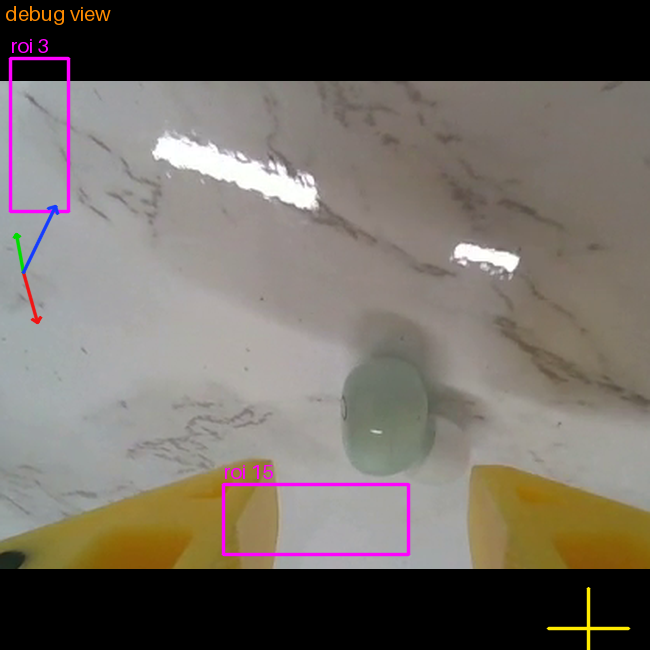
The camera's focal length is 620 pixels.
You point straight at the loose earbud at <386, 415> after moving 0.2cm to the right and 0.4cm up.
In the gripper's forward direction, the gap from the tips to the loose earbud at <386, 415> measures 1.2cm.
